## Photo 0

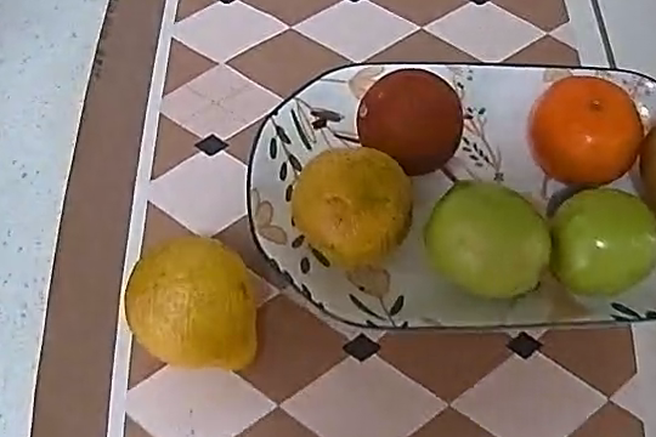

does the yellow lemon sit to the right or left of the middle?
Left.
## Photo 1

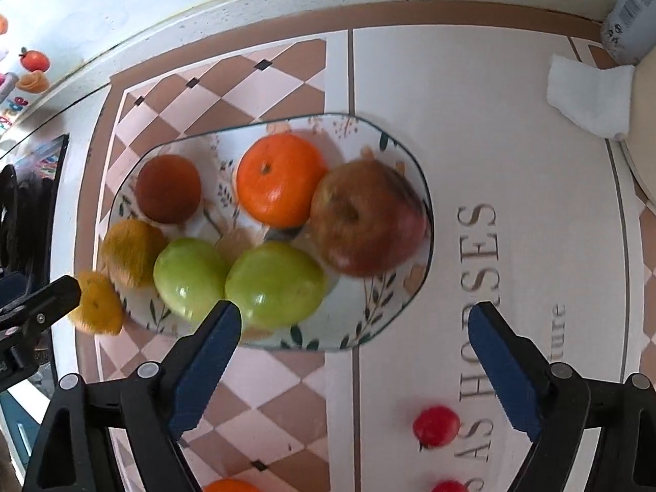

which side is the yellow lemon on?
Left.
